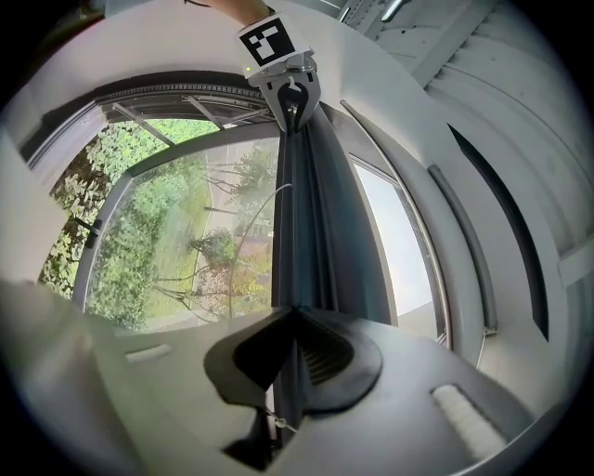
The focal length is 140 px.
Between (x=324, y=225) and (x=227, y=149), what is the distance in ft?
1.427

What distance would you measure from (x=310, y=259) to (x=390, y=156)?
203mm

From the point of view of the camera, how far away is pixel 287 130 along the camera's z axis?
217mm

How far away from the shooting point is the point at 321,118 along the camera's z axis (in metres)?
0.218

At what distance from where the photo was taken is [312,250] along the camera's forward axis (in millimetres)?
133

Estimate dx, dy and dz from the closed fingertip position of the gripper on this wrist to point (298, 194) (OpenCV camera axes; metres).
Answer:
(0.011, -0.101, 0.046)

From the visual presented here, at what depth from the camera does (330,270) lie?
0.420 ft

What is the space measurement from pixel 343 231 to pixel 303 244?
39 mm

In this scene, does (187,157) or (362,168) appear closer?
(187,157)

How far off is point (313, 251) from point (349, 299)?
0.182 feet

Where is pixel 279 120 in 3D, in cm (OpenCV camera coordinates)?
(-2.7, -20.9, 20.8)

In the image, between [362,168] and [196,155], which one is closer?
[196,155]

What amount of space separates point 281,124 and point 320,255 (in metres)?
0.240

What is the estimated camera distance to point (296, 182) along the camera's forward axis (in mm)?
158

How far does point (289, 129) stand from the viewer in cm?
21.5

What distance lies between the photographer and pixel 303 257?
13.0 centimetres

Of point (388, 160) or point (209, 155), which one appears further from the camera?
point (209, 155)

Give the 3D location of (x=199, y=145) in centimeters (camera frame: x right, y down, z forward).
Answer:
(-32.9, -31.8, 37.8)

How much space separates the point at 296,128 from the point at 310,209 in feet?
0.577

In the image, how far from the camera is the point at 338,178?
6.06 inches

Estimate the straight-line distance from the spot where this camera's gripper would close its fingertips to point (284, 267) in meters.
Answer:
0.035

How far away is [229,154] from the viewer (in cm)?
36.7

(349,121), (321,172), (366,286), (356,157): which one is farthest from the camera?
(356,157)

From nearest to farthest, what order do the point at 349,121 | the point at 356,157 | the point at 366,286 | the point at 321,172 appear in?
the point at 366,286
the point at 321,172
the point at 349,121
the point at 356,157

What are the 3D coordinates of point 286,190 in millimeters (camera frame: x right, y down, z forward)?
(-10, -55, 157)

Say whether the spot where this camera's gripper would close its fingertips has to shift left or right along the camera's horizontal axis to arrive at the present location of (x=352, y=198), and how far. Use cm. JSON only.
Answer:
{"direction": "right", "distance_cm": 6.8}
